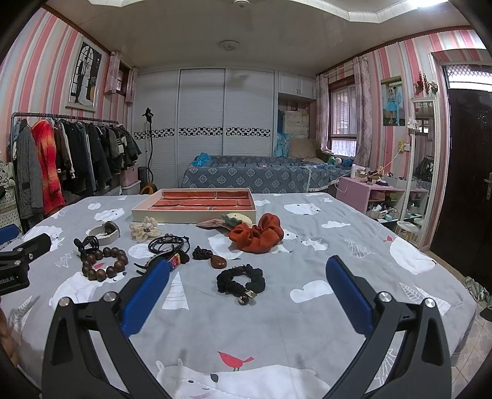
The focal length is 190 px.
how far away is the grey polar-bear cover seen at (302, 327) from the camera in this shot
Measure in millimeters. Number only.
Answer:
172
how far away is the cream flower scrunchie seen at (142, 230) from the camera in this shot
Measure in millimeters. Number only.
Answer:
367
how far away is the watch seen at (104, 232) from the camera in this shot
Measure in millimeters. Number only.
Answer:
357
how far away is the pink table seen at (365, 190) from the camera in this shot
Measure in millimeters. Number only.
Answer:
1577
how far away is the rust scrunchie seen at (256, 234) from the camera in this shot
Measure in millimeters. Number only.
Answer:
361
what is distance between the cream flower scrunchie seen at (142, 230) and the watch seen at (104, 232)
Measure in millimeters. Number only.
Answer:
116
